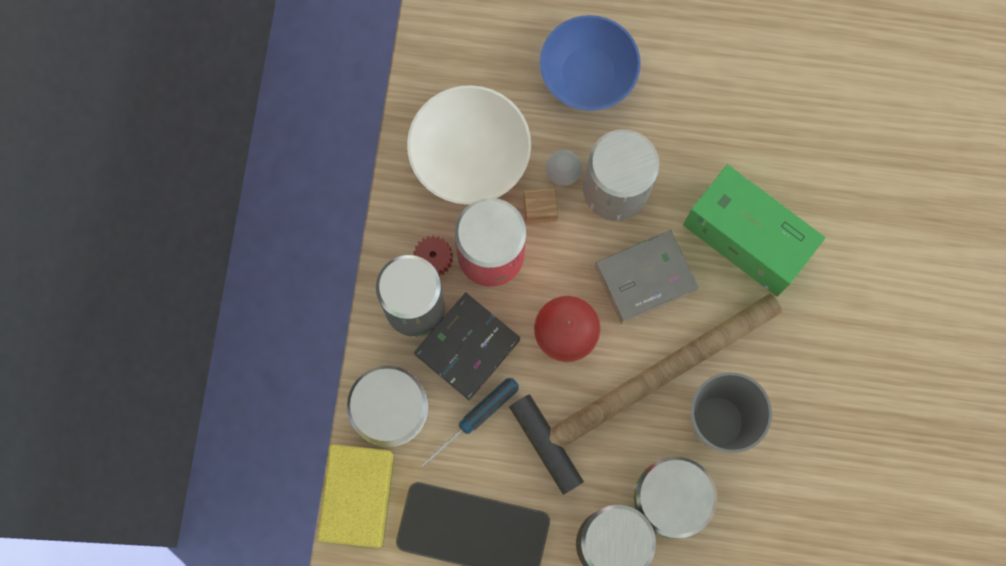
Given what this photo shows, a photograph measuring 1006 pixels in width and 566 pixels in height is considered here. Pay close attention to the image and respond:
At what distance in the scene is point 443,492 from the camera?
1.486 metres

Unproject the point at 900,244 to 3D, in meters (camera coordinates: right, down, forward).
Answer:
(0.442, -0.043, 1.549)

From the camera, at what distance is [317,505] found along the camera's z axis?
2.426 m

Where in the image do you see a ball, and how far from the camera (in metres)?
[563, 168], 1.525 metres

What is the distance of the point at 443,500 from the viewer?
1.484 metres

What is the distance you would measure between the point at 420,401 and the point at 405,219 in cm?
21.2

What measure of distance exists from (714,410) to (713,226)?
0.200 metres

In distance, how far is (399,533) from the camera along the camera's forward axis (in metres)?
1.477

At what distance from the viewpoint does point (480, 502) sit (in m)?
1.484

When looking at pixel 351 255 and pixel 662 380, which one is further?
pixel 351 255

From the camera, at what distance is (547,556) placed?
1480mm

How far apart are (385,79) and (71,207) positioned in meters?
1.021

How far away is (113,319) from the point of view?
6.142 feet

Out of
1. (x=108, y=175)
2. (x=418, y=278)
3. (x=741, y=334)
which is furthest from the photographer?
(x=108, y=175)

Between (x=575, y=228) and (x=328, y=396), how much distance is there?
1026mm

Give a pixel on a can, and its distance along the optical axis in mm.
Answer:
[616,538], 1376 mm

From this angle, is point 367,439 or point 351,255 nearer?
point 367,439

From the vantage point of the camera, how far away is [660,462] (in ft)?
4.810

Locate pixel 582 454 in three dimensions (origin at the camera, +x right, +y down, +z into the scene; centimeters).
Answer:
(8.6, 18.5, 150.2)
